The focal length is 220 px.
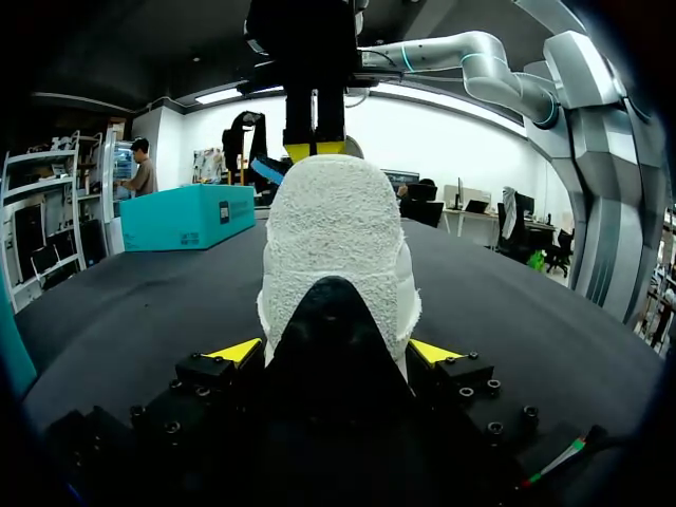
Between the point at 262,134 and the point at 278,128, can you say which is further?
the point at 278,128

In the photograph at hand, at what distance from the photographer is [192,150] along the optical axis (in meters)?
2.825

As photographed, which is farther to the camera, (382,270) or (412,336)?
(412,336)

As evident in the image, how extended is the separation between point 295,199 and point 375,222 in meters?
0.033

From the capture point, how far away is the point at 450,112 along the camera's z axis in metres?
2.734

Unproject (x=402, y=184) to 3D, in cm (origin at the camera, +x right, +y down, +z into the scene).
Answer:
(96.0, -107.7, 299.6)

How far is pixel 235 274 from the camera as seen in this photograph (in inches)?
11.30

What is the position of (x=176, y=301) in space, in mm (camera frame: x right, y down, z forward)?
(-177, 47, 198)

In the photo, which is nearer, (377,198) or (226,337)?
(377,198)

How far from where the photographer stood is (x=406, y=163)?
300.0 cm

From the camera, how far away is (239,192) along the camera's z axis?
0.590 m

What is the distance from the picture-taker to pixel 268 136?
2823 millimetres

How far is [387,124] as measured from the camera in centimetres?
282.6

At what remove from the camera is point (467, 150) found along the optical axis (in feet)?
9.579

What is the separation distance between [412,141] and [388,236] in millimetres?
3512

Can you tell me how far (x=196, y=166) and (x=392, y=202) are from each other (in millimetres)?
3918

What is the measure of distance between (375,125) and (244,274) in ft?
10.839

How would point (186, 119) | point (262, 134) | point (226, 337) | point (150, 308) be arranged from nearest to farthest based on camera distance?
point (226, 337) → point (150, 308) → point (262, 134) → point (186, 119)

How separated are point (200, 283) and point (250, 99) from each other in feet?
12.111

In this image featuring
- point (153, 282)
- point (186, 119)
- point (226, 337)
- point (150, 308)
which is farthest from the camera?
point (186, 119)

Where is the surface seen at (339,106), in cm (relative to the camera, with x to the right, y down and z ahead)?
(0.2, -11.4, 13.8)

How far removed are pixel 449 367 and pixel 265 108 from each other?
3717mm

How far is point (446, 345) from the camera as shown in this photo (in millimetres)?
146
